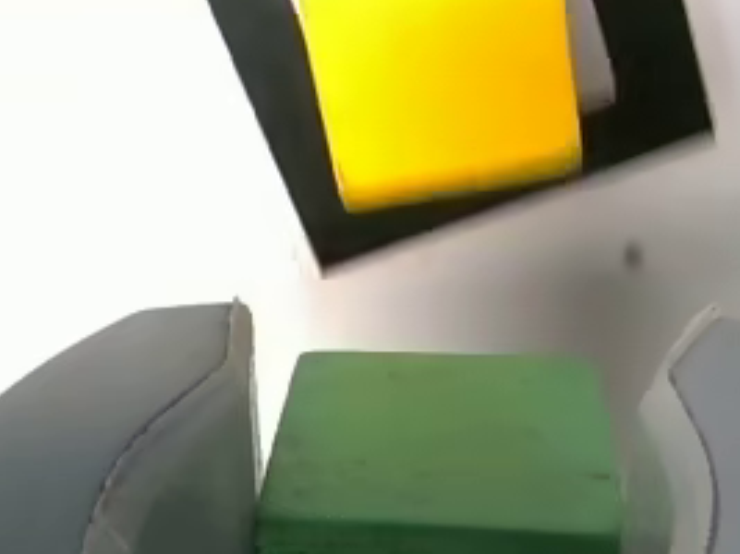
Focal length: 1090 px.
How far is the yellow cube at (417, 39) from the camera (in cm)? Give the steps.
True span ≈ 4.0 cm
Opposite edges: (307, 62), (566, 10)
Span in the image = √((566 − 307)² + (62 − 10)²) = 264 px
Distance from the camera = focal length × true span ÷ span in the image = 1090 × 4.0 ÷ 264 = 16.5 cm
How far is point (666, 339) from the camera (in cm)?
27.2
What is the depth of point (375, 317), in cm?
28.1
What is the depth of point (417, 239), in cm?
26.9
